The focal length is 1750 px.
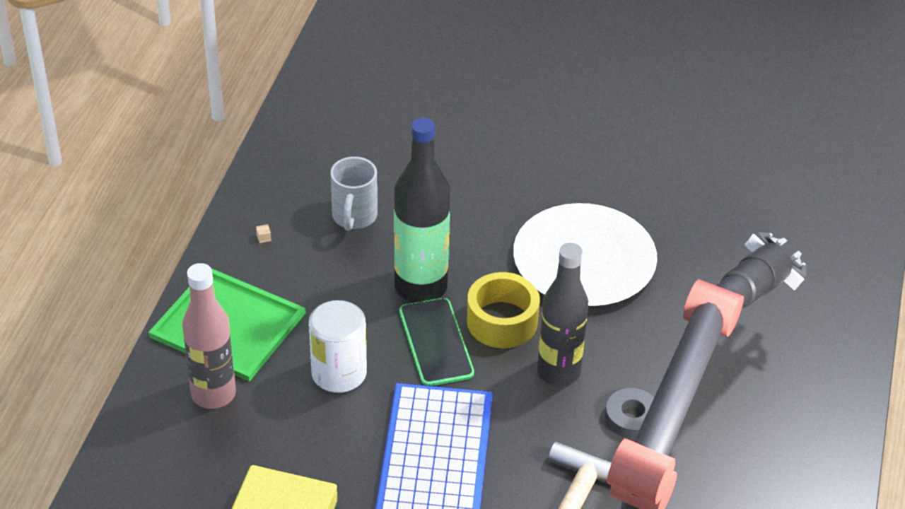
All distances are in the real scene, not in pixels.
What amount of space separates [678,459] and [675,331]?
0.744 ft

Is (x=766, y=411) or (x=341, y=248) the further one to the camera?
(x=341, y=248)

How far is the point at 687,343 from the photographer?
213.1cm

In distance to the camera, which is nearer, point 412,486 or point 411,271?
point 412,486

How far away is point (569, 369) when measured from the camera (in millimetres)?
2356

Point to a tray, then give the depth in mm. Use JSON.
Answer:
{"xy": [247, 319], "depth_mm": 2448}

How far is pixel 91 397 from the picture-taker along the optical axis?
3411mm

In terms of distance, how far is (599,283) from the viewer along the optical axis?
2.51 m

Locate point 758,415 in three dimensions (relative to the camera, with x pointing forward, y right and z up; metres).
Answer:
(2.350, 0.411, -0.216)

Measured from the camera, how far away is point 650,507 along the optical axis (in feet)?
6.54

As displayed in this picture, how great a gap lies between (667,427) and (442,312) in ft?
1.74

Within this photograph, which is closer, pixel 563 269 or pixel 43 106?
pixel 563 269

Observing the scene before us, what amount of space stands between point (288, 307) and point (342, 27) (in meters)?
0.64

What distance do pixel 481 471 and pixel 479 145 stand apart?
0.64 m

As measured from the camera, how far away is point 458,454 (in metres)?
2.27

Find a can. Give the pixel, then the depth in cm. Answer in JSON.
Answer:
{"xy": [338, 346], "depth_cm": 229.0}

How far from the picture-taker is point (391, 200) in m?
2.63

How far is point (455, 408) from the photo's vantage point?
232.9 cm

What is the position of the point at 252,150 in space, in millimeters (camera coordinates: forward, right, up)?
(2698, -309, 159)
